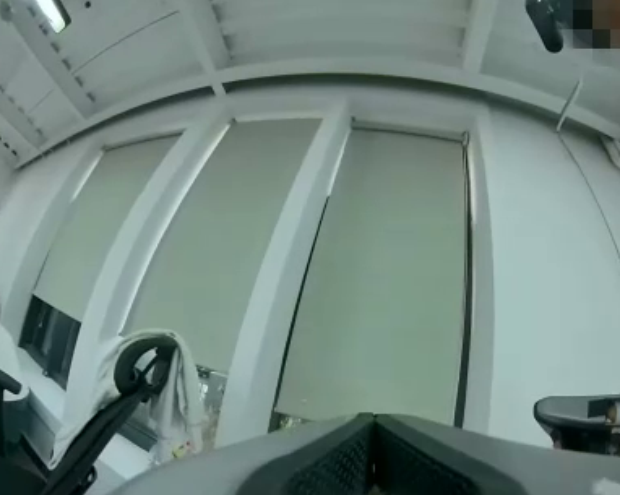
Input: Checking: how far is the point at [166, 130] from my camera right now? Round it. Spell it out.
Output: seventy-three inches
Input: From where the camera sits, does the point at [177, 346] lie nearer than the point at [244, 104]? Yes or no?
Output: yes
Input: In terms of distance to the camera, which is greater: the point at [315, 435] or the point at [487, 249]?
Output: the point at [487, 249]
Input: the point at [515, 114] further than 90 inches from cam
Yes or no?
Output: no
Input: Is the point at [369, 273] at less than 20 inches from the camera? Yes or no?
Output: no
